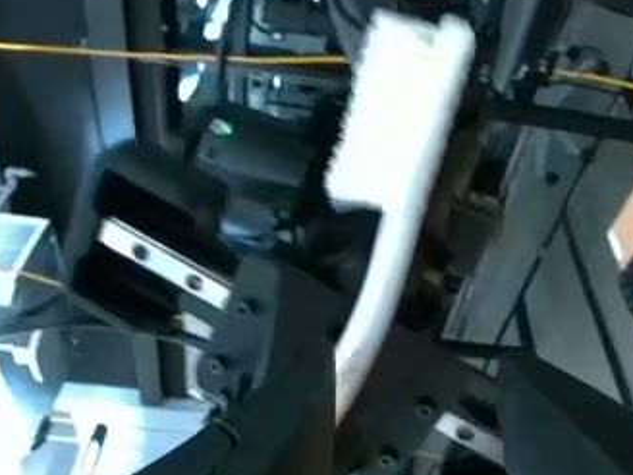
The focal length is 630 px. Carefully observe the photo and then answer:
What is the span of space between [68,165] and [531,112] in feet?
9.14

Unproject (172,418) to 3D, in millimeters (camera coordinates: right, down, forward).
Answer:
(-1121, 1421, 4932)

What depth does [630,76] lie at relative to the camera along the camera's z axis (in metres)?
2.54

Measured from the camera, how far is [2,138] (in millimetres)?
3773

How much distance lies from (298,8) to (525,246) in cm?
270.5

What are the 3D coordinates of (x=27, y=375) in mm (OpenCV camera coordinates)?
(-1608, 775, 3563)

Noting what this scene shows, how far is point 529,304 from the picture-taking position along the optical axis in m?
3.30

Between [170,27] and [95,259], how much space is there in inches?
140.77

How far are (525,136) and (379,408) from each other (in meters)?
3.69

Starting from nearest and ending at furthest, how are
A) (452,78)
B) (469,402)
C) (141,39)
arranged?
1. (452,78)
2. (469,402)
3. (141,39)

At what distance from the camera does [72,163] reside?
12.655 feet

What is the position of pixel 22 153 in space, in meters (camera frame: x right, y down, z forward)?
(-1.733, -0.494, 3.825)

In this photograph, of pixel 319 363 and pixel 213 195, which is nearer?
pixel 319 363

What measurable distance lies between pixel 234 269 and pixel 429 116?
81mm

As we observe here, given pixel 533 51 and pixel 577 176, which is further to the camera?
pixel 577 176

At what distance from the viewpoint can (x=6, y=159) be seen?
385.4 cm

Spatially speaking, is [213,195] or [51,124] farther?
[51,124]

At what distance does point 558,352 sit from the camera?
2873 mm

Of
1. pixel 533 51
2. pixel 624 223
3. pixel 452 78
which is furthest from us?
pixel 533 51

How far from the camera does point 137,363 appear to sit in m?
4.86

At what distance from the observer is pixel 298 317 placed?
0.574ft

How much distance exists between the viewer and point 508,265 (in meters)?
3.66

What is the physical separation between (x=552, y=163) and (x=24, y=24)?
9.369 feet
